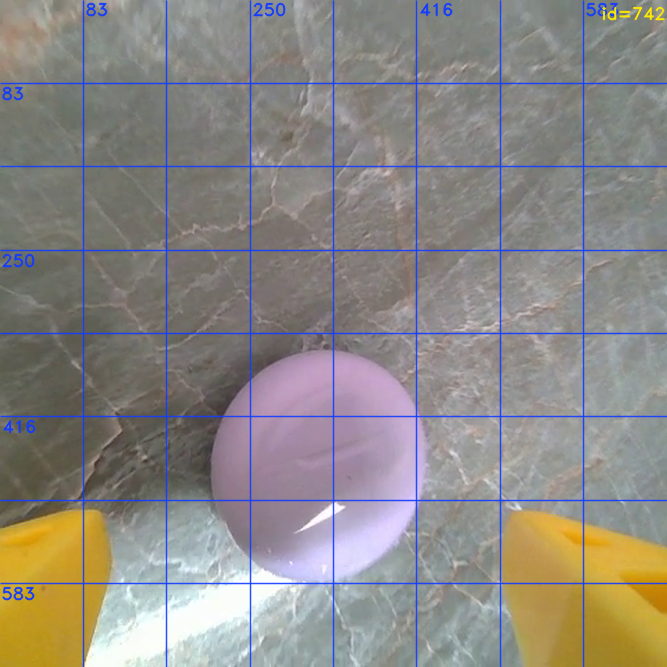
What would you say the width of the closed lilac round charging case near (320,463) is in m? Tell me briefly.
Roughly 0.047 m.
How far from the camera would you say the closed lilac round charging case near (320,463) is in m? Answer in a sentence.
The camera is 0.109 m from the closed lilac round charging case near (320,463).
